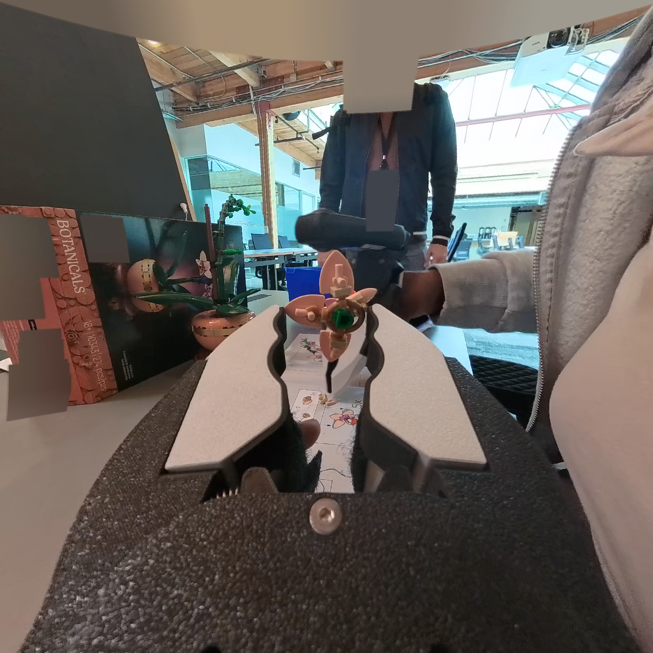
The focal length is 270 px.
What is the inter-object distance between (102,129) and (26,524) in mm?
480

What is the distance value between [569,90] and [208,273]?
6.250 m

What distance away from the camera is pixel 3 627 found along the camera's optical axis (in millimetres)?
116

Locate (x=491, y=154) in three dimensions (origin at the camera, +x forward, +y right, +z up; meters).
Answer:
(4.908, 2.964, 3.080)

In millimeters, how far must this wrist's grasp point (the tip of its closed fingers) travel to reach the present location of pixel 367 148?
1000

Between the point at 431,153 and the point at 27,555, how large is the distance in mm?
1177

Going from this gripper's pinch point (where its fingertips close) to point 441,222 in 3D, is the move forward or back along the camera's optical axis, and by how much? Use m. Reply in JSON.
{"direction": "forward", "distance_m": 0.843}

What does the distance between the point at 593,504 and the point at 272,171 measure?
504.3 cm

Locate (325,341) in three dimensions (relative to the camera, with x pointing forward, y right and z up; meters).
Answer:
(0.154, -0.001, -0.009)

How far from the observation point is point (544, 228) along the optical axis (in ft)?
0.750

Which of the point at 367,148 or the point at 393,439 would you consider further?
the point at 367,148

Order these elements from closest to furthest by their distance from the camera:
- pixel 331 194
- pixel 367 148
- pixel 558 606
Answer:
1. pixel 558 606
2. pixel 367 148
3. pixel 331 194

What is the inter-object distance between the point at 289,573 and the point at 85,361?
32.7cm

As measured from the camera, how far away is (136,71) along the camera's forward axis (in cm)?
44.8

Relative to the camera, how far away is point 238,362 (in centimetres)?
9.1

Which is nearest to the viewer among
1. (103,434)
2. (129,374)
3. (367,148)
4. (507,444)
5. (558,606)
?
(558,606)

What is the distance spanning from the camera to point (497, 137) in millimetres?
4798

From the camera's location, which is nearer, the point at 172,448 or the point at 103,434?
the point at 172,448

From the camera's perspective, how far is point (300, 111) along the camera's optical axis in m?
4.360

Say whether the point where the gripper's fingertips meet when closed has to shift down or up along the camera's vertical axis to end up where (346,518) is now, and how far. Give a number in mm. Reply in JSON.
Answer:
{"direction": "down", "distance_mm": 44}

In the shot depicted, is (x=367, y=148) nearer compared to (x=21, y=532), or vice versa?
(x=21, y=532)

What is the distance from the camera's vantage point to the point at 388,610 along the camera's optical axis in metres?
0.040

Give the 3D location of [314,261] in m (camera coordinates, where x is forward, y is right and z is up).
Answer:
(4.284, -0.183, 1.013)

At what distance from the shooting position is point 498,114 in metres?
4.439

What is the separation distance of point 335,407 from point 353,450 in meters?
0.062

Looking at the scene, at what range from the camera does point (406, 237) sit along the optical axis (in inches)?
11.34

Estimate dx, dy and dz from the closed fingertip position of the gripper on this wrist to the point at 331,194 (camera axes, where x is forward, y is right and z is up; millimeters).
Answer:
(904, 17, 495)
